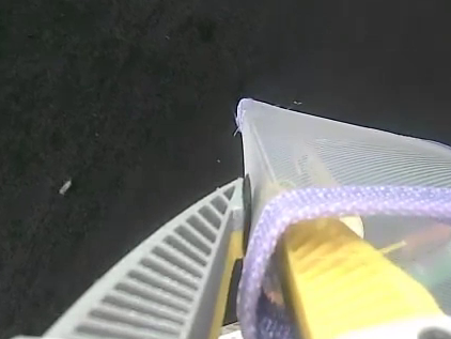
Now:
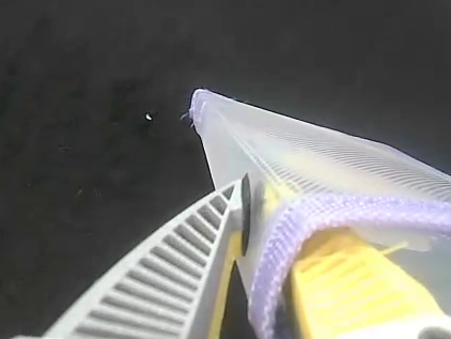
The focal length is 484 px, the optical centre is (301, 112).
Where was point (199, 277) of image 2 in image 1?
on the gripper
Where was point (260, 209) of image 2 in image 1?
moved
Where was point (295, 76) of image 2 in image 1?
out of view
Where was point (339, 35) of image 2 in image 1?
out of view
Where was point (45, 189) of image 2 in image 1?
out of view
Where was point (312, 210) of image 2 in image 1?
moved
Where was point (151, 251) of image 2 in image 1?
on the gripper
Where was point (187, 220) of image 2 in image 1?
on the gripper
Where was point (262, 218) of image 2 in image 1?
moved
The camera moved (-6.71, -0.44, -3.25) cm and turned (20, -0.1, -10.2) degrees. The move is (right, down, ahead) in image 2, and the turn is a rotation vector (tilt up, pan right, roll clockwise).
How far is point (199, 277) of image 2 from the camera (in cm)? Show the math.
In image 1: it moves with the camera, so can't triangulate
Depth ≈ 9.4 cm
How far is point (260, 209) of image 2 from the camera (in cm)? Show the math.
In image 1: it moved, so can't triangulate
Depth ≈ 12.5 cm
